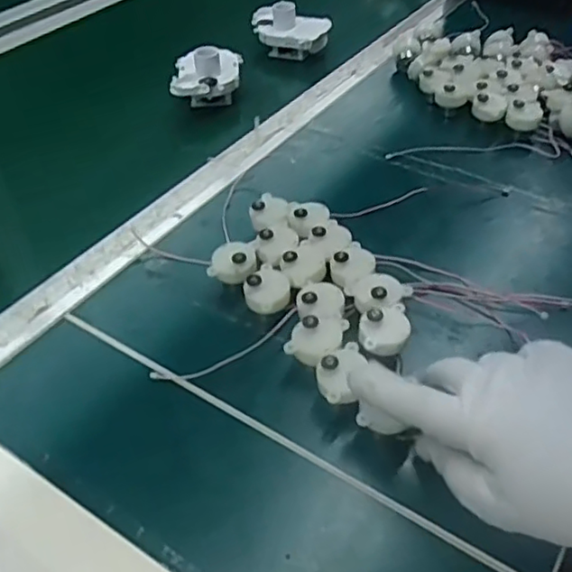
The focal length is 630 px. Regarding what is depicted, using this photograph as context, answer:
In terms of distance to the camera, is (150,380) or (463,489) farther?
(150,380)

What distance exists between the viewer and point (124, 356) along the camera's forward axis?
1.387 ft

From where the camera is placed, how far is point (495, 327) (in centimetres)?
43.6

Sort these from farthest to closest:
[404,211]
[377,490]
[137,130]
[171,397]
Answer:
[137,130] > [404,211] > [171,397] > [377,490]

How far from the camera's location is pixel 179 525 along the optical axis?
33.7 centimetres

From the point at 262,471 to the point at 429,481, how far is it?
9.4 cm

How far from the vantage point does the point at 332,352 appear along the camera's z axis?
38.9 cm

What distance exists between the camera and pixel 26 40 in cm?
90.5

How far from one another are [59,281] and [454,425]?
316mm

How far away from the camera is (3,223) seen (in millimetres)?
937

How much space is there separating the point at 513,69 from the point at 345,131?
18.6 centimetres

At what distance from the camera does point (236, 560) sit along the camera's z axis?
1.061 feet

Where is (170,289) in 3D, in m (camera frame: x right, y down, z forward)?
(-0.088, 0.002, 0.474)

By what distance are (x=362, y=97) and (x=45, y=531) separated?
0.529 meters

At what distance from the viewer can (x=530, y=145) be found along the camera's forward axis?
0.592 m

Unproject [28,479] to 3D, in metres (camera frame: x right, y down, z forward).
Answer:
(-0.149, 0.112, 0.357)

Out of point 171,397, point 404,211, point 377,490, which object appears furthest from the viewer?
point 404,211

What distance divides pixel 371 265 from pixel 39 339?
0.240 m

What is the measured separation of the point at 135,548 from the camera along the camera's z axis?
0.327 metres

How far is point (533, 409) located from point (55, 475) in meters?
0.262

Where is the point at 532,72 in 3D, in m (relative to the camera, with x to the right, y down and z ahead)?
(0.248, -0.215, 0.639)

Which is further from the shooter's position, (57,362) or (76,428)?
(57,362)
